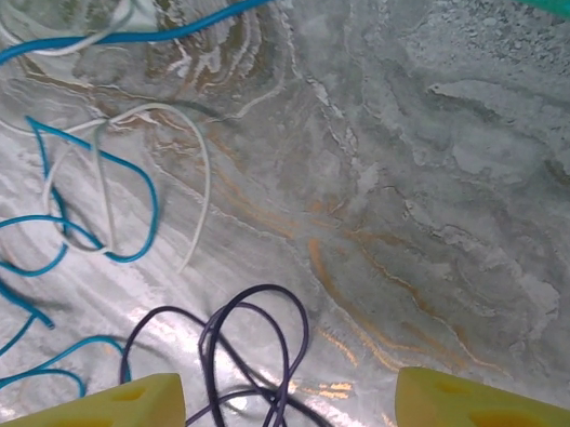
Input: Looking at this photo, what's the depth of the surface at x=530, y=218? Report lengths in centimeters.
Output: It's roughly 12.2 centimetres from the lens.
Input: Looking at this photo, what's the depth of the surface at x=235, y=327? Report lengths in centimeters.
Output: It's roughly 14.7 centimetres from the lens.
Input: Looking at this photo, what's the depth of the surface at x=535, y=141? Report lengths in centimeters.
Output: It's roughly 12.1 centimetres from the lens.
Input: Looking at this photo, what's the depth of the surface at x=169, y=142? Report lengths in centimeters.
Output: It's roughly 15.4 centimetres from the lens.
